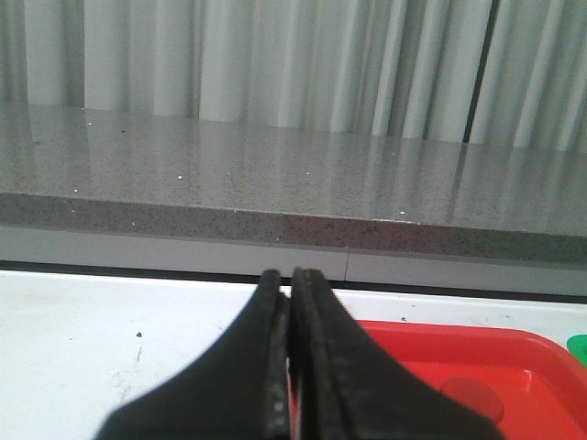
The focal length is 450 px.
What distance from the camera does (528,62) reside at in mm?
1131

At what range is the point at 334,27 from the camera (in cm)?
108.4

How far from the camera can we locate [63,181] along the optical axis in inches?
22.03

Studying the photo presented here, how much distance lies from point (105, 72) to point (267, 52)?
0.391m

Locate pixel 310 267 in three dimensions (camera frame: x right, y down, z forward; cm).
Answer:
(2.0, 8.4, 56.1)

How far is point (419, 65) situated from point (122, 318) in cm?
93.6

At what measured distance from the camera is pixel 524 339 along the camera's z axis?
437 mm

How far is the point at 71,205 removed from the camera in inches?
20.24

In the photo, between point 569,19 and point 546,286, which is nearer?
point 546,286

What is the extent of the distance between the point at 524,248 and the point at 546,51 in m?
0.777

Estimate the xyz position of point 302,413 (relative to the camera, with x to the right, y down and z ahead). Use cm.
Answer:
(0.2, 4.0, 8.6)

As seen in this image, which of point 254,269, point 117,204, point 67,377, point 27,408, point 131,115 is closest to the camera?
point 27,408

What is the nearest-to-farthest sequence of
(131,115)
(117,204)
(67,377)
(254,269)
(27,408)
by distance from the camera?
1. (27,408)
2. (67,377)
3. (117,204)
4. (254,269)
5. (131,115)

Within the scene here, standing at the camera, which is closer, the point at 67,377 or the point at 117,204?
the point at 67,377

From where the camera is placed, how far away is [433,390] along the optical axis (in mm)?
67

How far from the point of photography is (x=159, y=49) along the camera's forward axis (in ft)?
3.568

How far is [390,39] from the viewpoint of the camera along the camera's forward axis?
3.571 ft

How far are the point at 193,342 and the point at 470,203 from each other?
414 mm

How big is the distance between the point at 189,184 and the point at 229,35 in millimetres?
602

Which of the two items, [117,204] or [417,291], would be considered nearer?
[117,204]

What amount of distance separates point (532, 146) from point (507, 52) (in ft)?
0.843

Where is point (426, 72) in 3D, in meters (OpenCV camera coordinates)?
(0.330, -0.316, 1.124)

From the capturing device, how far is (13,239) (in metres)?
0.531
